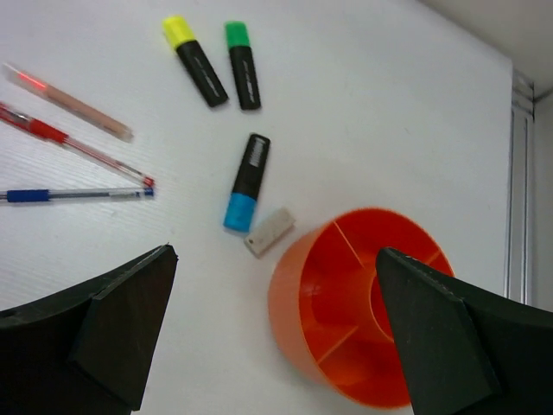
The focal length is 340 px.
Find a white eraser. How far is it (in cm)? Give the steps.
Location: (281, 220)
Opposite edges: (249, 248), (290, 212)
Span in the image = sqrt((290 - 249)^2 + (248 - 212)^2) = 55 px
Physical span: about 5.5 cm
Depth = focal length * physical span / span in the image = 340 * 5.5 / 55 = 34.0 cm
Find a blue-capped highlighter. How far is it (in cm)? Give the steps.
Location: (248, 181)
Opposite edges: (236, 179), (260, 186)
Span in the image = sqrt((260 - 236)^2 + (186 - 179)^2) = 25 px
Physical span: about 2.5 cm
Depth = focal length * physical span / span in the image = 340 * 2.5 / 25 = 34.0 cm
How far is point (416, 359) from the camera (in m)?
0.106
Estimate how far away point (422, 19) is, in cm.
51.6
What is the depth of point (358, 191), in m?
0.391
